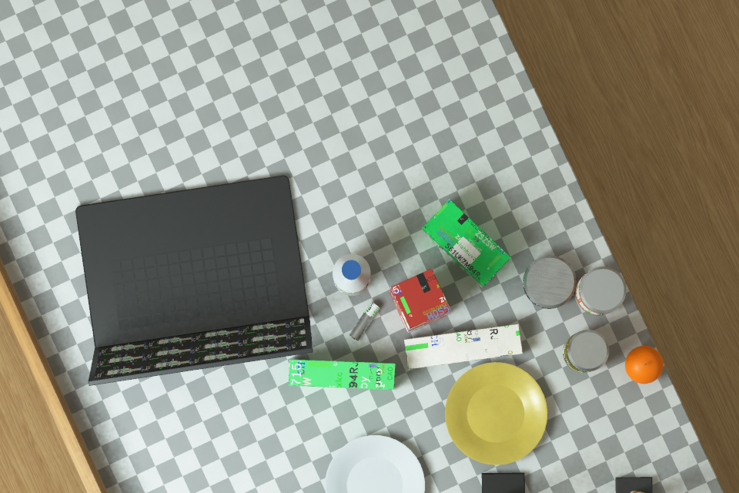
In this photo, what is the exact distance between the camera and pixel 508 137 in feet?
16.179

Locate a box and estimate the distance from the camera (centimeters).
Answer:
(466, 243), 484.4 centimeters

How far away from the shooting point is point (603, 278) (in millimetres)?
4807

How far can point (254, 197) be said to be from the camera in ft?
16.118

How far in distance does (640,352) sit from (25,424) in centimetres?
128.1

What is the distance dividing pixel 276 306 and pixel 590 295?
1.675ft

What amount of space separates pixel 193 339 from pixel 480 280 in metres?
0.469

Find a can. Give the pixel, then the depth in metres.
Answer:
[586,351], 4.788 metres

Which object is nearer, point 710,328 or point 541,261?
point 541,261

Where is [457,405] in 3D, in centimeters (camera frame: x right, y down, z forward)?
(14.2, 25.7, 489.1)

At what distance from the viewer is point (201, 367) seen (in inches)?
184.68

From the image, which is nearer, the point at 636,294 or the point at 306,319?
the point at 306,319

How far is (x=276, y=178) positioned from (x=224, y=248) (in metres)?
0.142

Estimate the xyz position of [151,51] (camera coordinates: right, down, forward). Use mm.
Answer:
(-356, -317, 4939)

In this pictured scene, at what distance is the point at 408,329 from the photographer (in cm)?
477.4

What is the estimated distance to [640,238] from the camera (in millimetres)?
5578

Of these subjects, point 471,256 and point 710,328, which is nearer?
point 471,256

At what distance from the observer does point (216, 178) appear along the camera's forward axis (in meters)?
4.927

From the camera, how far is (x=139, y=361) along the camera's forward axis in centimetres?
476.0
